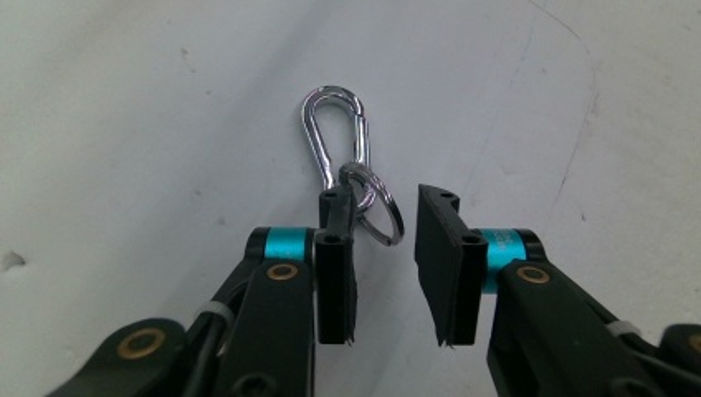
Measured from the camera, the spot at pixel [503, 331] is 7.0 cm away.
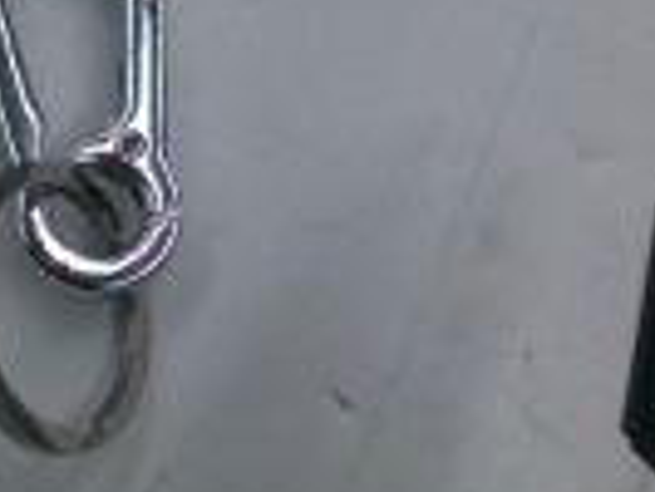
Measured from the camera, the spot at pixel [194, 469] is 12.0 cm away.
